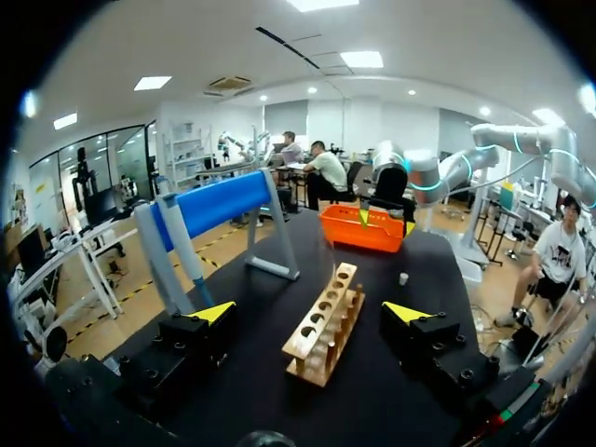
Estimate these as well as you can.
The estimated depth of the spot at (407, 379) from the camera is 0.8 feet.
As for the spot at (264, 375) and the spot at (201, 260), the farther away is the spot at (201, 260).
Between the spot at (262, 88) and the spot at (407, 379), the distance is 16.5 feet.
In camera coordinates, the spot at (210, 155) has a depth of 14.3 feet.
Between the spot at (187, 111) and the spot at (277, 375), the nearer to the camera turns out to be the spot at (277, 375).
